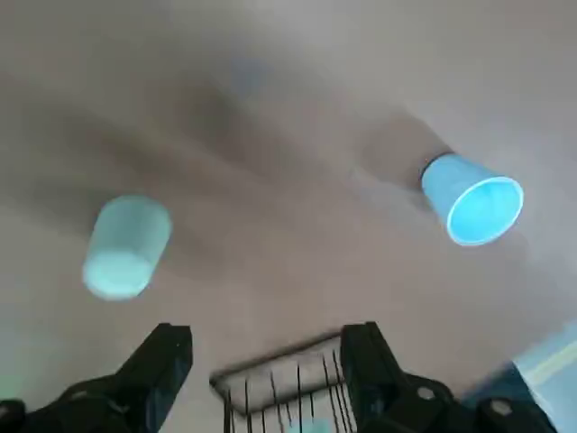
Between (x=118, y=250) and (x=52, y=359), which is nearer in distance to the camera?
(x=118, y=250)

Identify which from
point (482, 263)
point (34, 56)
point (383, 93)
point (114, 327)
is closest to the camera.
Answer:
point (34, 56)

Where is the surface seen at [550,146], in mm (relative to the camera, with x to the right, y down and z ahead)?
(305, -87, 407)

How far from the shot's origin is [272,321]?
1.629 feet

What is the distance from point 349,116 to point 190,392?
1.604ft

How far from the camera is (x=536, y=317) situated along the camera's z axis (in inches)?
23.42

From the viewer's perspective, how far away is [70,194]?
35.0cm

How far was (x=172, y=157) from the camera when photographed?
0.346 meters

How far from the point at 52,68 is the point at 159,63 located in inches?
3.40

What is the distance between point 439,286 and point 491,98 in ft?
0.883

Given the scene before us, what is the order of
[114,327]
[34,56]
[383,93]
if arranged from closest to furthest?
[34,56] → [383,93] → [114,327]

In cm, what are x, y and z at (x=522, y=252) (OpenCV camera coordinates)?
(33.3, 4.6, 49.8)

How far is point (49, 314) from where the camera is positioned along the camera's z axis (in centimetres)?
42.9

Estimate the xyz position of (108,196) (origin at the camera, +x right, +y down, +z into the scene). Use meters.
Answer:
(-0.188, -0.025, 0.357)

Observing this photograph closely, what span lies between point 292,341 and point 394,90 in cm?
37.5

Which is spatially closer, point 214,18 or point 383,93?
point 214,18

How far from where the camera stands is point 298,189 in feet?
1.274

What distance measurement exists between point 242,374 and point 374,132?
412 millimetres

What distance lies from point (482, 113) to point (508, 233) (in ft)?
0.629

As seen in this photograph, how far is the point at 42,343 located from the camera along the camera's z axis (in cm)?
45.4

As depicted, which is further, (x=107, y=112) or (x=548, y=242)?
(x=548, y=242)

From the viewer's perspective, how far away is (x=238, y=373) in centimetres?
54.5

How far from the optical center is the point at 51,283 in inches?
15.96
